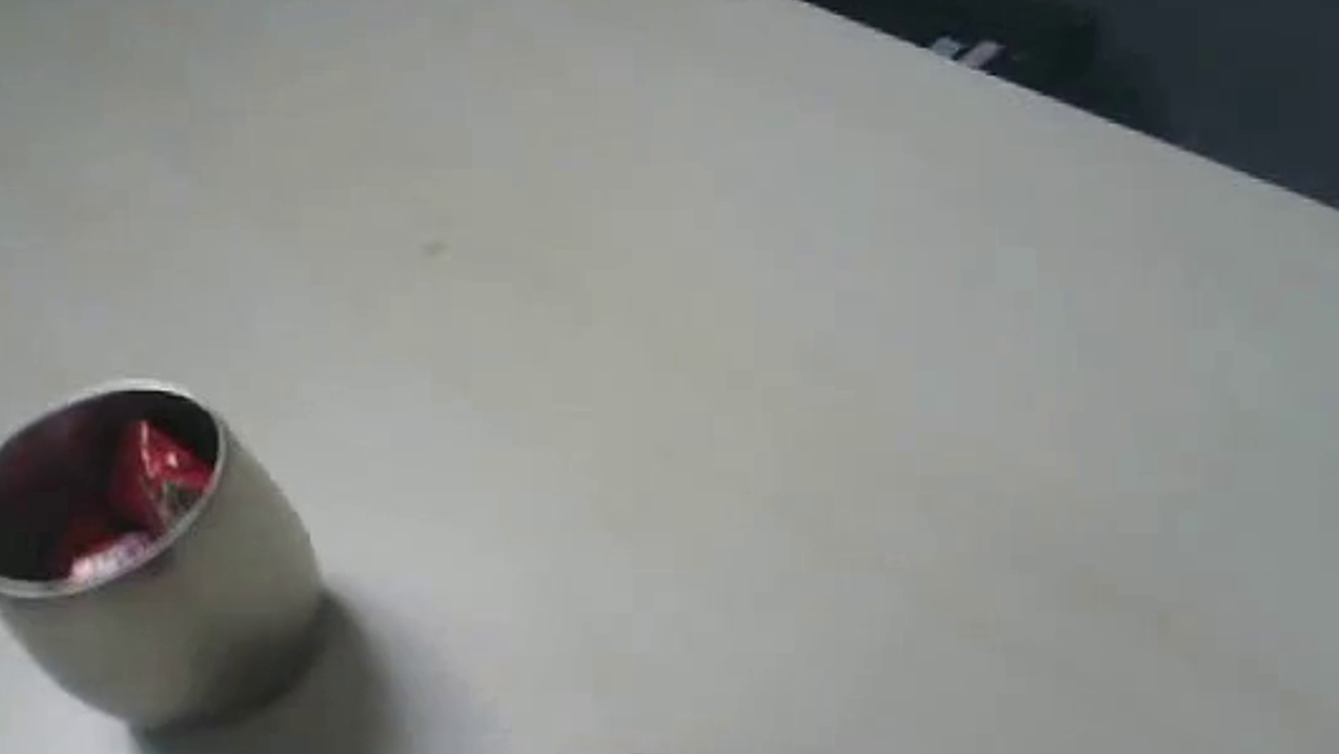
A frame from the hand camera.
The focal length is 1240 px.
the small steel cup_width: 2.8 inches
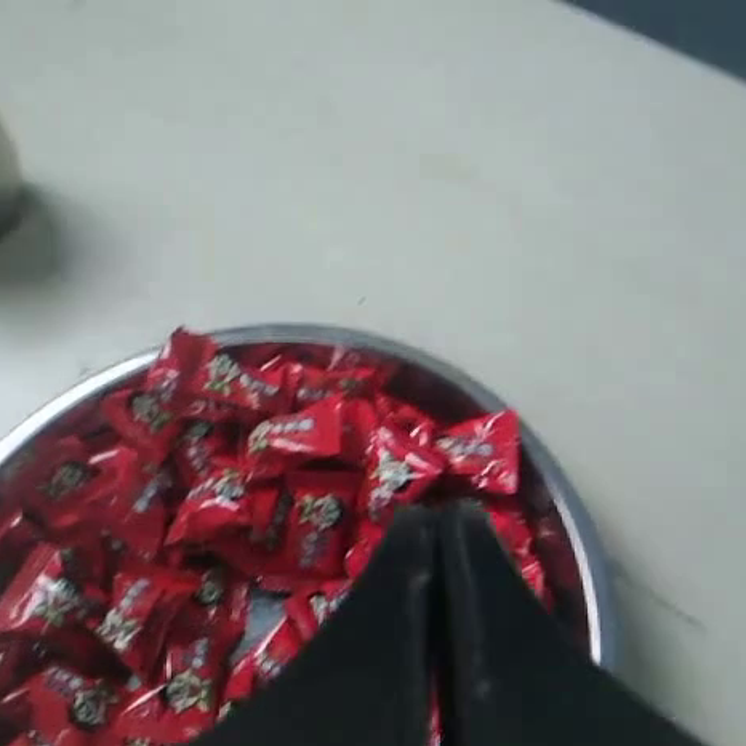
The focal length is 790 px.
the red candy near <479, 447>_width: 1.1 inches
